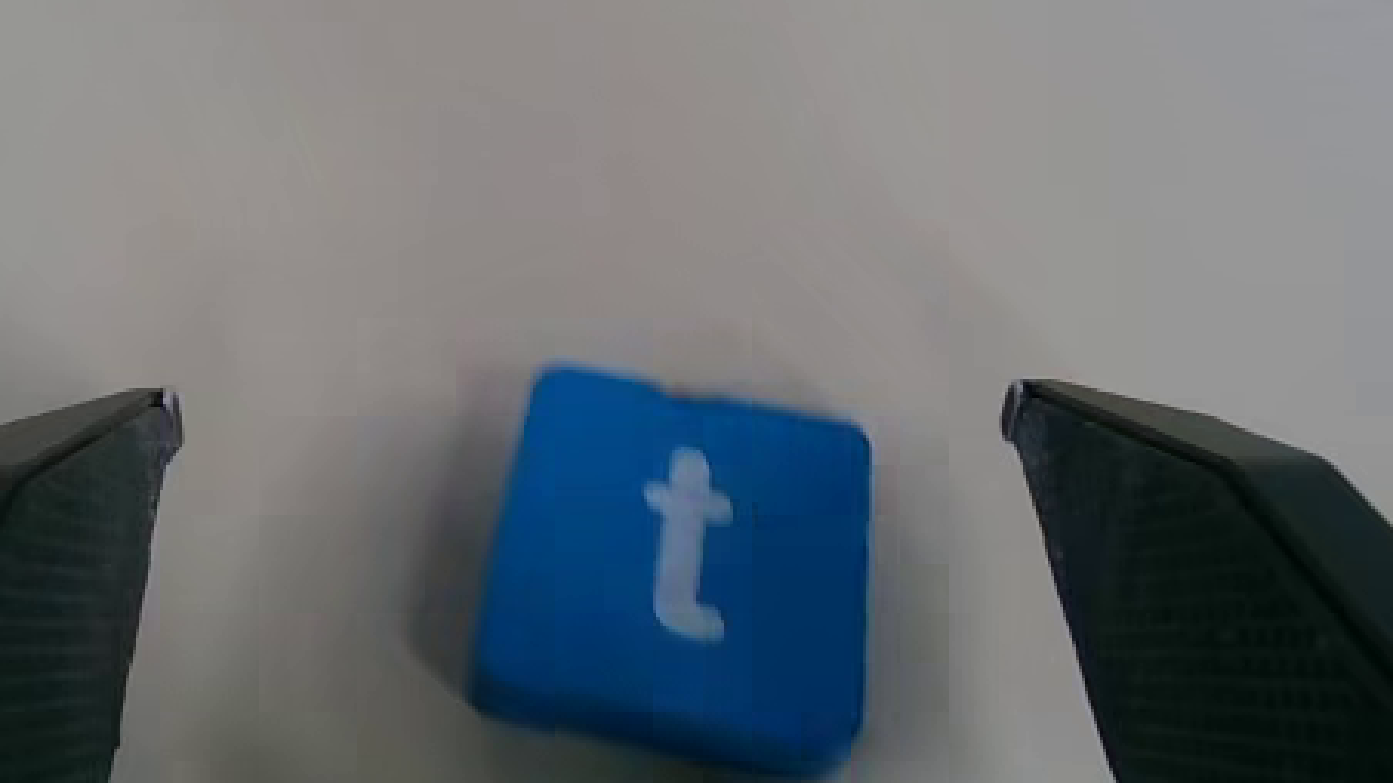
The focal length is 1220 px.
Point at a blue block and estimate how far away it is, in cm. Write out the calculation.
Pixel: (673, 605)
Edges: (498, 536), (863, 609)
Span in the image = sqrt((863 - 498)**2 + (609 - 536)**2) = 372 px
Real span ~ 3.2 cm
Depth = focal length * real span / span in the image = 1220 * 3.2 / 372 = 10.5 cm
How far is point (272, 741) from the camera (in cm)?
10.5
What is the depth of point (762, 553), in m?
0.106
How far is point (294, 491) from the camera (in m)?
0.119
